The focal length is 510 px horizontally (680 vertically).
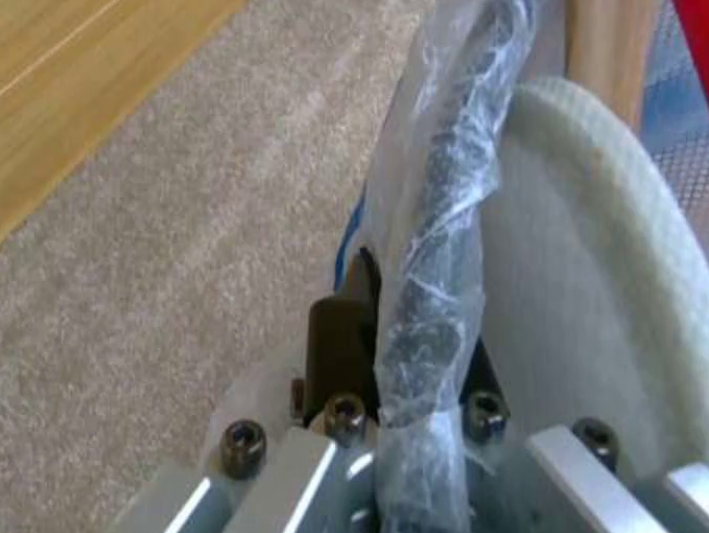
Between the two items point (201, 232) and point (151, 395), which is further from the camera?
point (201, 232)

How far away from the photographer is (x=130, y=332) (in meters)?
0.356

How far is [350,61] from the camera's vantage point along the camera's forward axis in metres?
0.544

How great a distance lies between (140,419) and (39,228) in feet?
0.459

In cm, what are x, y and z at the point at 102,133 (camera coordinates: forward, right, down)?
(41.1, -20.8, -8.3)

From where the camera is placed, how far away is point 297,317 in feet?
1.307

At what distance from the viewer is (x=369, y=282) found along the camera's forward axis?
5.49 inches

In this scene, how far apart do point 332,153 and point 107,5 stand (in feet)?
0.682

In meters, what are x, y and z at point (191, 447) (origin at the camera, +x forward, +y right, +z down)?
(0.336, -0.111, 0.093)

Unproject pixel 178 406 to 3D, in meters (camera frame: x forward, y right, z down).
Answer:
(0.344, -0.123, 0.073)

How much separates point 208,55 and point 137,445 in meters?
0.292

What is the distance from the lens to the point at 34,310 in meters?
0.344

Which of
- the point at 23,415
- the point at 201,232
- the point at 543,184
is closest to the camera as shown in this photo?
the point at 543,184

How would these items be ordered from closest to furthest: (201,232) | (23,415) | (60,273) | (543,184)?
(543,184) < (23,415) < (60,273) < (201,232)

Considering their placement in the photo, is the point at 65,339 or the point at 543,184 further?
the point at 65,339

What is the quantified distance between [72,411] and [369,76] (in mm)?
370

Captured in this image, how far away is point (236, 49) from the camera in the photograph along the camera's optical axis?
0.505 meters

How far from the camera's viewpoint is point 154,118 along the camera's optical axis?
44.1cm

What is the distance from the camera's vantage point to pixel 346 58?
0.544m

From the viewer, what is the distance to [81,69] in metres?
0.360

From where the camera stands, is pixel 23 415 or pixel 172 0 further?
pixel 172 0

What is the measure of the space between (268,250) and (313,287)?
0.145 ft

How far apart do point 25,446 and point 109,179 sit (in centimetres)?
17.0
